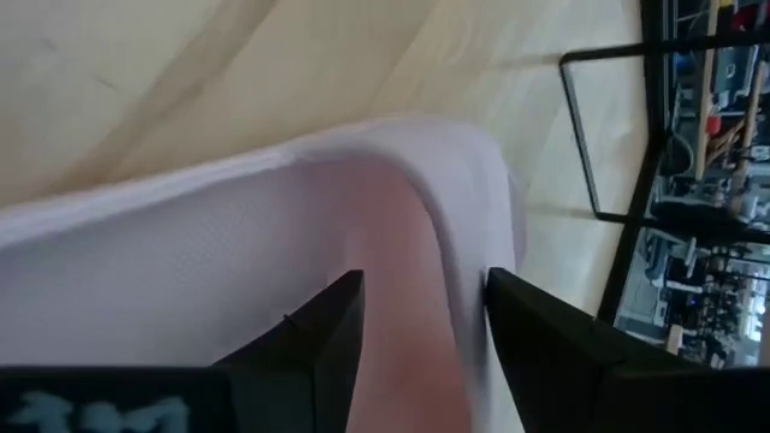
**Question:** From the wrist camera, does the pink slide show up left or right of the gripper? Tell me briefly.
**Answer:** Left.

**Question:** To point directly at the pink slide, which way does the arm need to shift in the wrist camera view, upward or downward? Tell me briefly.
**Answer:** Up.

